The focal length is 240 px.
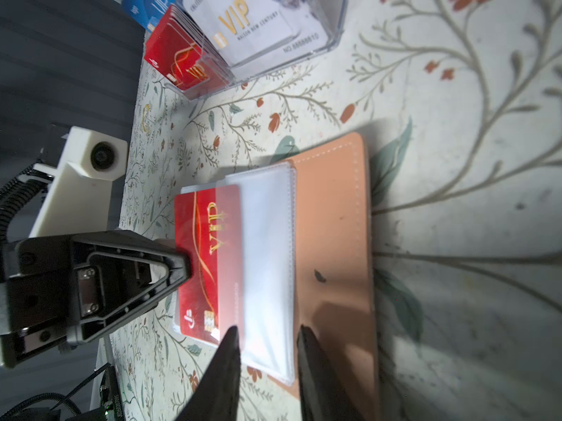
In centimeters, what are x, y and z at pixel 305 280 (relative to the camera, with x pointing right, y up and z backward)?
(1.0, -2.9, -10.5)

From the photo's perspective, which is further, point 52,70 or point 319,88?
point 52,70

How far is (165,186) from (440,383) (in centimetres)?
31.5

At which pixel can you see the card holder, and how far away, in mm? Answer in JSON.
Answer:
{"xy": [335, 218], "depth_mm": 97}

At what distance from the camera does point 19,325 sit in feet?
0.416

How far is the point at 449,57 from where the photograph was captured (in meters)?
0.080

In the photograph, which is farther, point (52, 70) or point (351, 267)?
point (52, 70)

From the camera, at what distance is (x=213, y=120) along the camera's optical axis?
21.3 cm

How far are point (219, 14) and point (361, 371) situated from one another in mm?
181

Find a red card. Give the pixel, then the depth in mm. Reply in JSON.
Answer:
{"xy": [207, 234], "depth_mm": 145}

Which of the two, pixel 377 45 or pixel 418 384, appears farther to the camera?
pixel 377 45

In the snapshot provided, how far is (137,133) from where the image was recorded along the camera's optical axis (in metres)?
0.480

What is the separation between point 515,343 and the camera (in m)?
0.065

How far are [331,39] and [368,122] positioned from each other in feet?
0.153

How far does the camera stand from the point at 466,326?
72 millimetres

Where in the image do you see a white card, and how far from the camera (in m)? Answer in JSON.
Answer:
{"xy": [258, 25], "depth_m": 0.127}

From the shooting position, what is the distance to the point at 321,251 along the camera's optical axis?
0.100 metres

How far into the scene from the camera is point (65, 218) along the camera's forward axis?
164 millimetres

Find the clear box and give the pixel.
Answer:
(274, 67)

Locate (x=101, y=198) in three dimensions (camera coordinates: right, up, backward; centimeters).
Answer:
(-14.7, 0.9, -18.5)

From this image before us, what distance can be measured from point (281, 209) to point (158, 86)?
0.390 meters
